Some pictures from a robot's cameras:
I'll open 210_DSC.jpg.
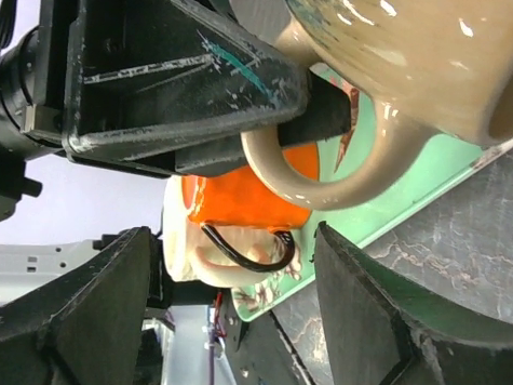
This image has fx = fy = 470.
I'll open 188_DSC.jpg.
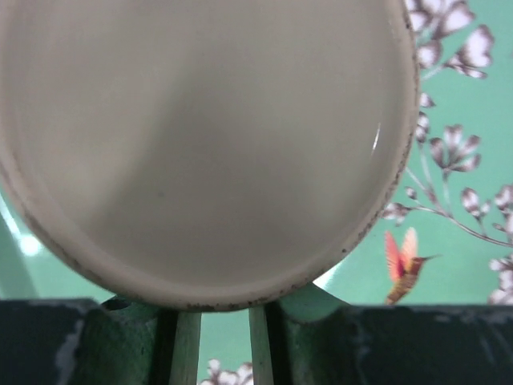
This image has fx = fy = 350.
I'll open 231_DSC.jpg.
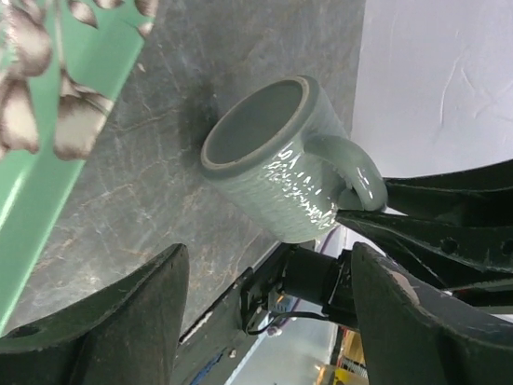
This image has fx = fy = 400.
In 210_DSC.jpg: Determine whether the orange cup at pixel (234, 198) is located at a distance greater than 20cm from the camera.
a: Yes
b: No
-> a
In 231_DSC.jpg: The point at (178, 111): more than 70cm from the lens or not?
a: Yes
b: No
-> b
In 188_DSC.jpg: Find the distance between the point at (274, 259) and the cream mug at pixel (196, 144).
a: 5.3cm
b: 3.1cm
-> b
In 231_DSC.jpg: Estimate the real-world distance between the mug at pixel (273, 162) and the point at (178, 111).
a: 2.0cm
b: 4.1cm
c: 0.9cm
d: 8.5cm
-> d
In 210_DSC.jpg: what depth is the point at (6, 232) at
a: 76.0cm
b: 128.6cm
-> a
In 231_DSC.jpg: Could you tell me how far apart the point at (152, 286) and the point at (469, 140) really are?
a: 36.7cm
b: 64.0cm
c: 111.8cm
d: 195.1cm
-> b
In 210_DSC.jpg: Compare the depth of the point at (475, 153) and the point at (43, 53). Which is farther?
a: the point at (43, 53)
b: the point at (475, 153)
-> b
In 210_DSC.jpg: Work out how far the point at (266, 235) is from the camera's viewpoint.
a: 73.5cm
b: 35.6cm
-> b
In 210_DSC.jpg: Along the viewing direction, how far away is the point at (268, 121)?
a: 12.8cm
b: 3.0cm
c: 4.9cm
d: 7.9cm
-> a
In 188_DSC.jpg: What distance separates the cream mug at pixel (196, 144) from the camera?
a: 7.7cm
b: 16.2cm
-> a
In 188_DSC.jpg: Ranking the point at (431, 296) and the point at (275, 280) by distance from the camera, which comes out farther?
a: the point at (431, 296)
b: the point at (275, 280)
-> a
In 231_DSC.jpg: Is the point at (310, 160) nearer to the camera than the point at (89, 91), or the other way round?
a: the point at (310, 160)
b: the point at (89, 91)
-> b
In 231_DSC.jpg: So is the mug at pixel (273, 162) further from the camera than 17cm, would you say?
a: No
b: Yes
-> b
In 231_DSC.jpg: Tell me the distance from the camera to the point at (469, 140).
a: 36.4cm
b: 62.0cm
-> b
